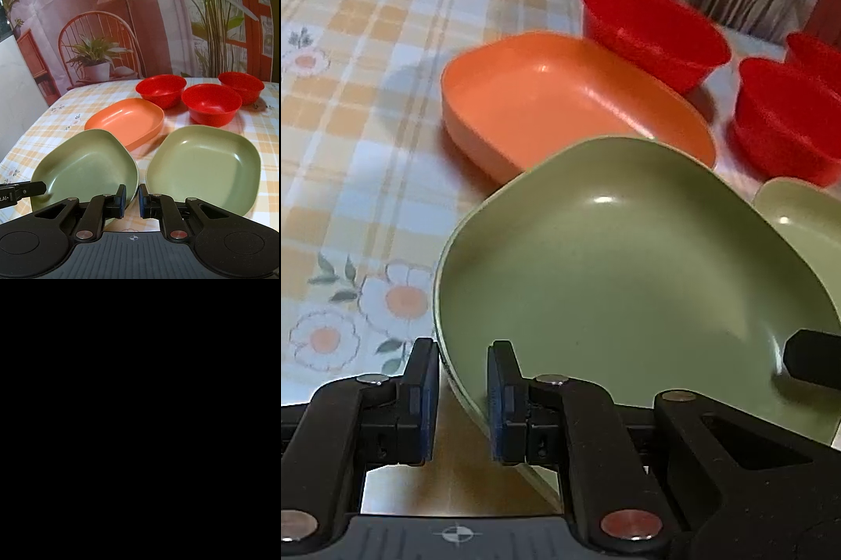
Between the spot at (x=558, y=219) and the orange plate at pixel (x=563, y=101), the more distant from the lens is the orange plate at pixel (x=563, y=101).
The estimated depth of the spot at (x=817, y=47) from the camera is 0.50 m.
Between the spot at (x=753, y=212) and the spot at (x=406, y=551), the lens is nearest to the spot at (x=406, y=551).
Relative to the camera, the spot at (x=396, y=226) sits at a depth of 0.27 m.
